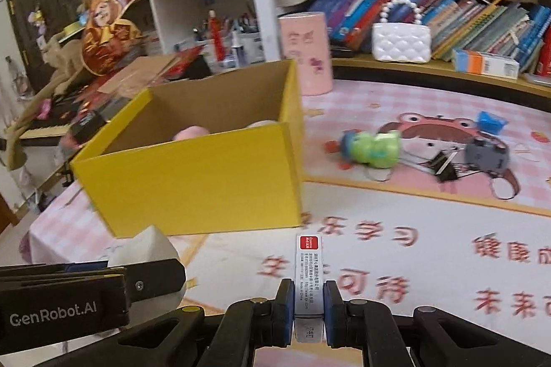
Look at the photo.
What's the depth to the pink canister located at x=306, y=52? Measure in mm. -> Somewhere near 524 mm.
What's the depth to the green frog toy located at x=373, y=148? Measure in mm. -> Somewhere near 363 mm.
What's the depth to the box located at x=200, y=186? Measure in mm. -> Somewhere near 282 mm.
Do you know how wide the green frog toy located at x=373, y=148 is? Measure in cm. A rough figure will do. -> Close to 4 cm.
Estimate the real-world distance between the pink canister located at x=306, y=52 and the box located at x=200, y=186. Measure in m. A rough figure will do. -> 0.38 m
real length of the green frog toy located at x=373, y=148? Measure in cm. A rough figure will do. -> 7 cm, roughly.
